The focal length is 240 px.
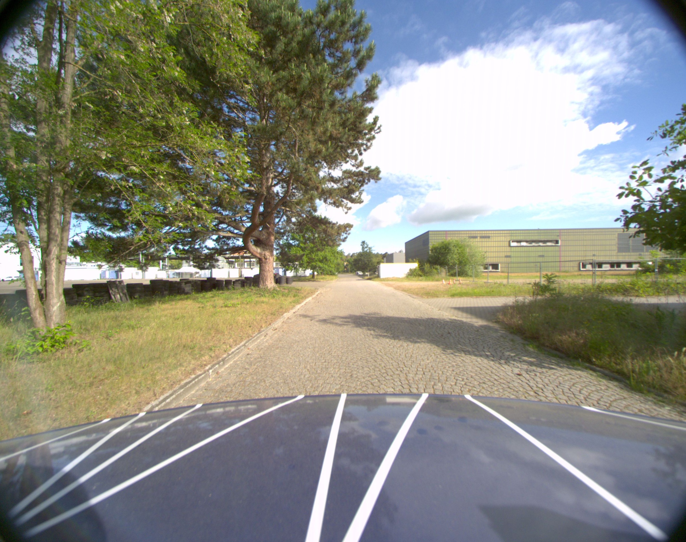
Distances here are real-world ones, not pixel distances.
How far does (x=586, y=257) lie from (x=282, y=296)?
70206 mm

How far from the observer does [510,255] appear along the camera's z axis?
53692 millimetres

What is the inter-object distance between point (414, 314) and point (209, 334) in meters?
6.81

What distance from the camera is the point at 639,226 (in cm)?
392

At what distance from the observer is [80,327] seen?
5769mm

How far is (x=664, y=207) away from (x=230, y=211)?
8.71 meters

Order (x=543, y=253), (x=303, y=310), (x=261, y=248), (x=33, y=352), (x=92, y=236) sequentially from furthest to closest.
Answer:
(x=543, y=253) > (x=261, y=248) > (x=303, y=310) > (x=92, y=236) > (x=33, y=352)

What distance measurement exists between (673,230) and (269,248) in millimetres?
15352

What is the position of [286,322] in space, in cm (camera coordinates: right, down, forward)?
(-200, 167, 830)

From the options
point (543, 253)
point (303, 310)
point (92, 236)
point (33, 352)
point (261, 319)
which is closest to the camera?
point (33, 352)

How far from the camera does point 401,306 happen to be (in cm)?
1097

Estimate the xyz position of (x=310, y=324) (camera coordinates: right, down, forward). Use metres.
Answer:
(-1.10, 1.63, 7.74)

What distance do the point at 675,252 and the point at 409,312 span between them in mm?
6464

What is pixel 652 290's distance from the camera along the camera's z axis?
13.4 metres

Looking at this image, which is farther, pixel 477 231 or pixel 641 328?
pixel 477 231

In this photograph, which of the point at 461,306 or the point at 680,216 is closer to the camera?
the point at 680,216

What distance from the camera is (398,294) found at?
16.2m

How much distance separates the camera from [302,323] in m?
7.87

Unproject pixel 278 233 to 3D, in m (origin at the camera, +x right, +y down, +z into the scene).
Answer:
(-5.92, -3.61, 21.66)

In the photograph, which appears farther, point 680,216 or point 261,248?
point 261,248

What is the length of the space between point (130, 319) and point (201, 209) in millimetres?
5035

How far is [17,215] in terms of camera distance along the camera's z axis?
12.8ft

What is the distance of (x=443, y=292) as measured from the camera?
17.5 m
